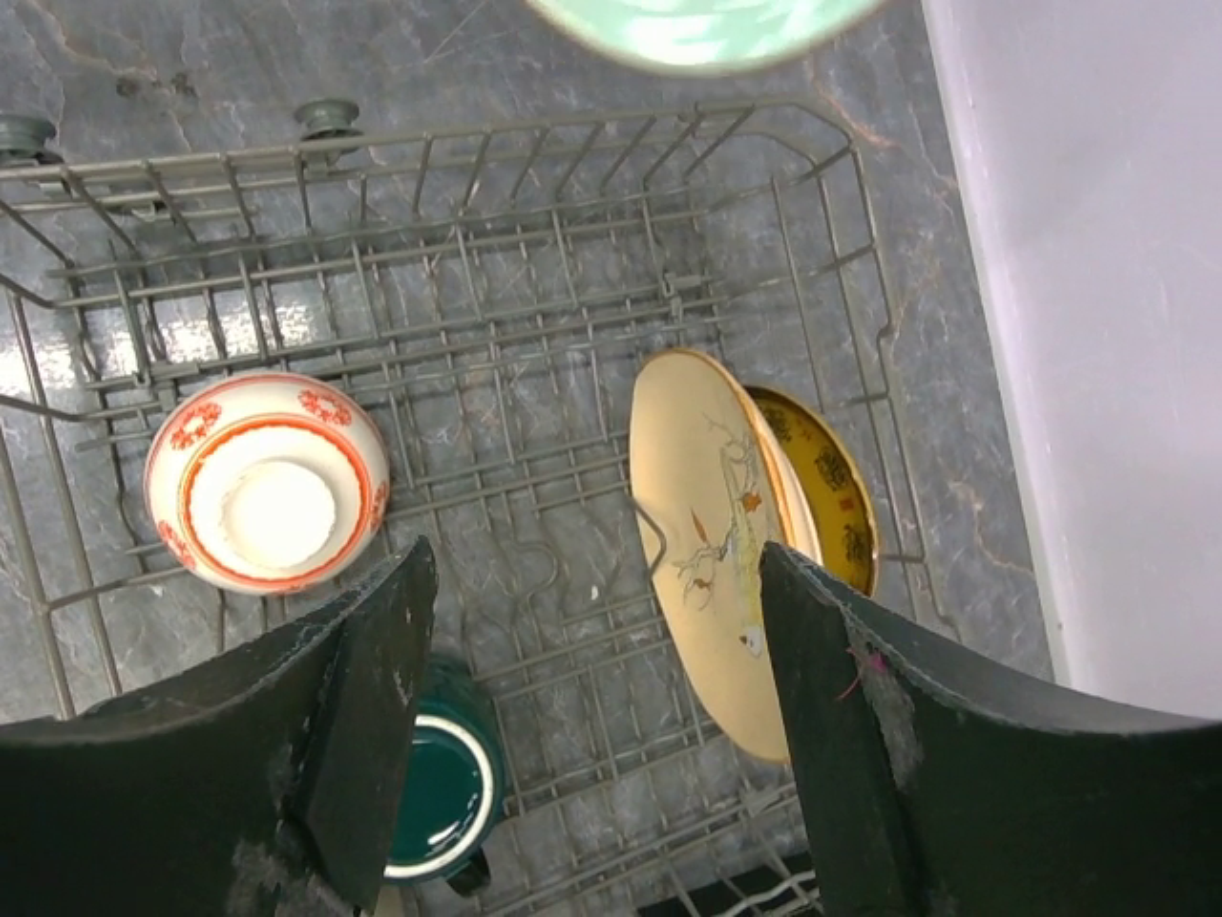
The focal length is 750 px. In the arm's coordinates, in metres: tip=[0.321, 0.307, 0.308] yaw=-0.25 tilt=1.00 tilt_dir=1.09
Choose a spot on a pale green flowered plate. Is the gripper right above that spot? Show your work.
Pale green flowered plate: at (680, 37)
Where the gripper would land: (423, 544)
Gap right in the picture ≈ 0.065 m
Gap up in the picture ≈ 0.187 m
Picture right, in the arm's axes = (cos(yaw), sin(yaw)) = (cos(-0.25), sin(-0.25)) = (0.969, -0.247)
Picture up, in the arm's axes = (-sin(yaw), cos(yaw)) = (0.247, 0.969)
Move = gap right × picture right + gap up × picture up = 0.065 × (0.969, -0.247) + 0.187 × (0.247, 0.969) = (0.109, 0.165) m
New position = tip + move = (0.321, 0.307) + (0.109, 0.165) = (0.430, 0.472) m
Length of the move = √(0.109² + 0.165²) = 0.198 m
Lined up (within 0.02 m)? 0.198 ≥ 0.02, so no
